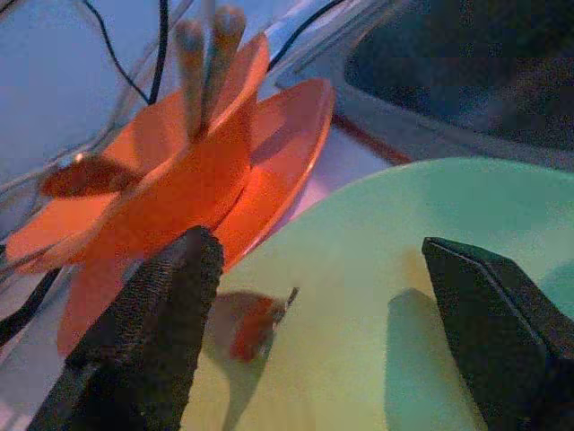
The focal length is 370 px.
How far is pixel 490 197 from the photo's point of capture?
4.06 inches

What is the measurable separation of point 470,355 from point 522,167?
0.053 meters

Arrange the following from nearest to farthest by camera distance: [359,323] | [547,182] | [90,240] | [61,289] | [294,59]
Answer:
1. [547,182]
2. [359,323]
3. [90,240]
4. [61,289]
5. [294,59]

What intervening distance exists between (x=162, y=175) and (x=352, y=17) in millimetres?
336

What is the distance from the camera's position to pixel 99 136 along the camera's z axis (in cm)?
41.0

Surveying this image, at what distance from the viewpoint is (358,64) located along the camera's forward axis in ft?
1.093

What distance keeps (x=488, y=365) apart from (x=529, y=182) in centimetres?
5.0

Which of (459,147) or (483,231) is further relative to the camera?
(459,147)

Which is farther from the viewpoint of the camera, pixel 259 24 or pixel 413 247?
pixel 259 24

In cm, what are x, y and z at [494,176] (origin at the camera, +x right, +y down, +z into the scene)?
(5.8, -1.2, 10.3)

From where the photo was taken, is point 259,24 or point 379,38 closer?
point 379,38

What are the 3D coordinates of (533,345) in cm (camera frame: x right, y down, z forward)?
(4.1, 2.1, 6.2)

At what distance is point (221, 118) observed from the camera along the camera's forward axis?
0.162 m

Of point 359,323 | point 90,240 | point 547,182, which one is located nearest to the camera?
point 547,182

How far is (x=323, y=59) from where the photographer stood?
0.354 metres

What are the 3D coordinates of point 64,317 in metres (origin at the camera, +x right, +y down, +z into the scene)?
(-0.152, 0.066, 0.242)

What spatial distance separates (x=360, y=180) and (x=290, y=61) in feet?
1.034

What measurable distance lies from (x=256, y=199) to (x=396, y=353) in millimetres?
138

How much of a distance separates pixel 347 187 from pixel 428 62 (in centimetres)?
30.2

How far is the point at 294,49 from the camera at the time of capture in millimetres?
417

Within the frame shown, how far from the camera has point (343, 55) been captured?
0.339 m

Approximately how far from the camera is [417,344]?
9.9cm

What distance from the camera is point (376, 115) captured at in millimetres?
224
